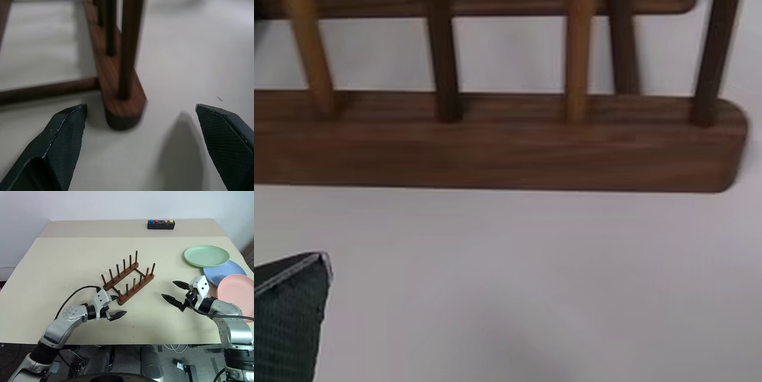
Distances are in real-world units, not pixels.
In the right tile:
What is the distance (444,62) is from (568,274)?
0.221ft

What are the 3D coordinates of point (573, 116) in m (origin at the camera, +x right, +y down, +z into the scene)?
(0.019, -0.021, 0.205)

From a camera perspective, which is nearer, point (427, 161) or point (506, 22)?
point (427, 161)

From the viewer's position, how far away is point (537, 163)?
0.21 metres

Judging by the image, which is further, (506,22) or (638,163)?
(506,22)

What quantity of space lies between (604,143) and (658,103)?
0.069ft

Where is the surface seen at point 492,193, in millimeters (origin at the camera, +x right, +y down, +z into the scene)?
(-5, 1, 218)

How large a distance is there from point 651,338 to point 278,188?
127mm

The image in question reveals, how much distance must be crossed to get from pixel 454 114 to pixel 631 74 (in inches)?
2.71

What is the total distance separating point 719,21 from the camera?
18.3 centimetres

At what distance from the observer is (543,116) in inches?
8.26

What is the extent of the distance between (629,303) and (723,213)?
44 mm

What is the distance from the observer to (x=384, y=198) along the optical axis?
22.1 centimetres

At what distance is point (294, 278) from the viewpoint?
3.55 inches

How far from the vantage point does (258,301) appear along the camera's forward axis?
0.08 meters

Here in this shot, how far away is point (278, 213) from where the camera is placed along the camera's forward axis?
0.722 feet

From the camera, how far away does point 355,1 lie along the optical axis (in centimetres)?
29.8

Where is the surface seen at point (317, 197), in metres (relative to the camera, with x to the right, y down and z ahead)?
(-0.060, 0.002, 0.224)

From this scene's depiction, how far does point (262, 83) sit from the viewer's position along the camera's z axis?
0.27m
